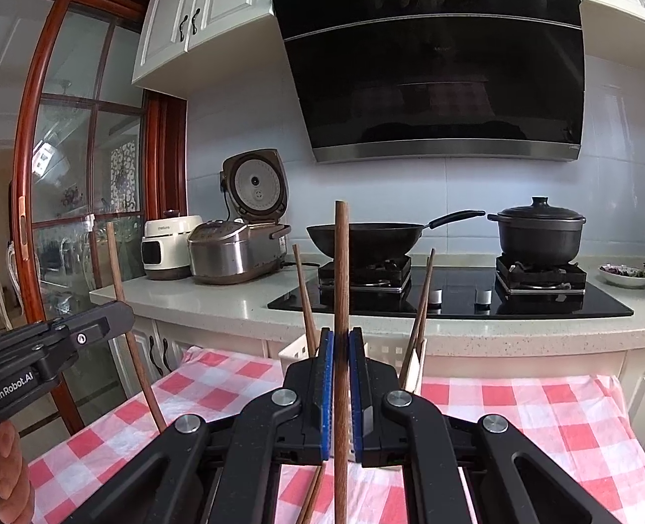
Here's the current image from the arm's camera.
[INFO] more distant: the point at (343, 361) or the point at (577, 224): The point at (577, 224).
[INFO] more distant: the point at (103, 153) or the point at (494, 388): The point at (103, 153).
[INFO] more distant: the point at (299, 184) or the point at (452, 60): The point at (299, 184).
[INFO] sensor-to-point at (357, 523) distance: 22 centimeters.
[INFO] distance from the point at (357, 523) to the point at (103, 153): 149 centimeters.
